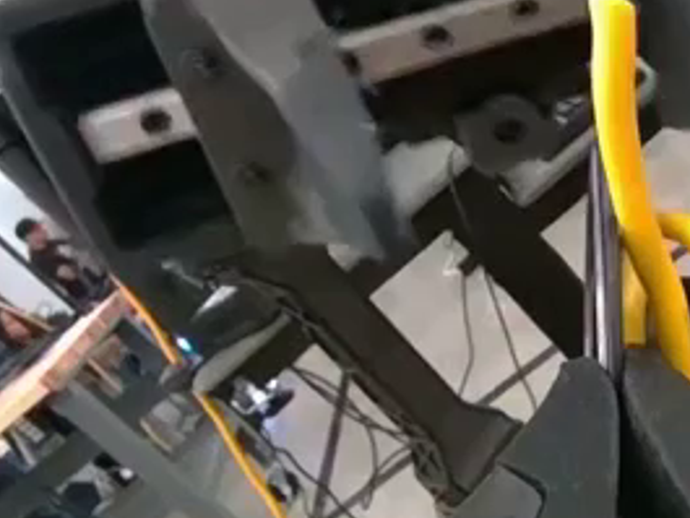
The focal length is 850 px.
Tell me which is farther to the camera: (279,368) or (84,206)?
(279,368)

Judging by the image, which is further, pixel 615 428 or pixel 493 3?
pixel 493 3

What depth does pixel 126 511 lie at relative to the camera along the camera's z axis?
3.193m

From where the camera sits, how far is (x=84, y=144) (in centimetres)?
18.2

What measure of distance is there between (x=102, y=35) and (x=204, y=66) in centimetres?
2.6

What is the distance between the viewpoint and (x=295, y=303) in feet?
1.915

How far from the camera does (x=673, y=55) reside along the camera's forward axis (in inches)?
6.36

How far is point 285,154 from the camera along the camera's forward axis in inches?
6.55

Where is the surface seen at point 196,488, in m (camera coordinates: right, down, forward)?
(-0.449, 0.729, 2.879)

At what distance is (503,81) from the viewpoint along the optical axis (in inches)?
7.43

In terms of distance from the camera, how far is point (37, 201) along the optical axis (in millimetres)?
1055

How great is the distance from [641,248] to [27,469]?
324.6 cm

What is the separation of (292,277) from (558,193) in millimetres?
482

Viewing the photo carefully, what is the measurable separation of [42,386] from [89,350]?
0.864 ft

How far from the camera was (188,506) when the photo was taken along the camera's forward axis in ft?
9.301

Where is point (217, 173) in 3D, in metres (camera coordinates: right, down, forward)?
(-0.024, -0.017, 0.174)

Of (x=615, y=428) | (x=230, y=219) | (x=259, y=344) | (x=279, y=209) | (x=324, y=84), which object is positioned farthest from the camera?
(x=259, y=344)

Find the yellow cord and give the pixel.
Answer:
[621, 157]
